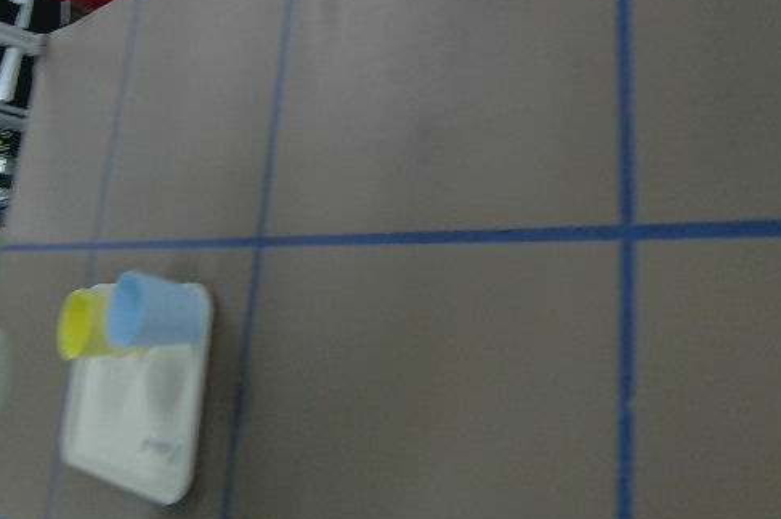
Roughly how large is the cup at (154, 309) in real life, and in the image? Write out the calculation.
True span: about 10.3 cm
Edges: (109, 309), (207, 309)
Span in the image = 207 - 109 = 98 px
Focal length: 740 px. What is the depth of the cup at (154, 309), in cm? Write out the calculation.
Distance from the camera = focal length * true span / span in the image = 740 * 10.3 / 98 = 77.8 cm
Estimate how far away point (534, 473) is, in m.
0.470
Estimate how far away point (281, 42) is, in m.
0.805
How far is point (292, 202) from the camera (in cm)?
72.4
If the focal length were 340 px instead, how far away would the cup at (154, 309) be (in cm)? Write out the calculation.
Distance from the camera = focal length * true span / span in the image = 340 * 10.3 / 98 = 35.7 cm
